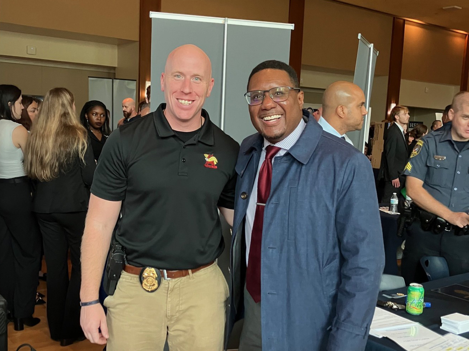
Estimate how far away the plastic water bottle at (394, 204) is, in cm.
429.7
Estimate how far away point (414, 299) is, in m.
1.868
